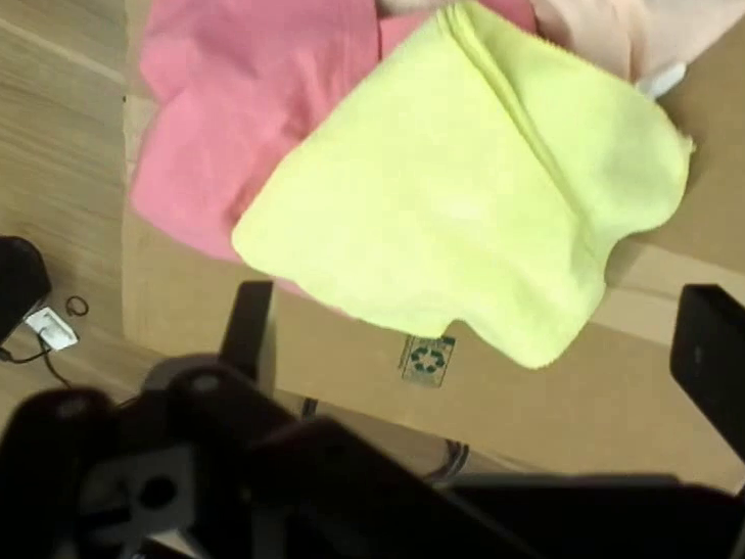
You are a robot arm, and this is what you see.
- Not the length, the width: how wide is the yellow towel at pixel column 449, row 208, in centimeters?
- 16.6 cm
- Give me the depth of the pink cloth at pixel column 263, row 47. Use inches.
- 14.2 in
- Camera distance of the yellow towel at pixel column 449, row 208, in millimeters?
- 359 mm
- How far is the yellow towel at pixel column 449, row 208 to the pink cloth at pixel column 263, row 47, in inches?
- 4.7 in
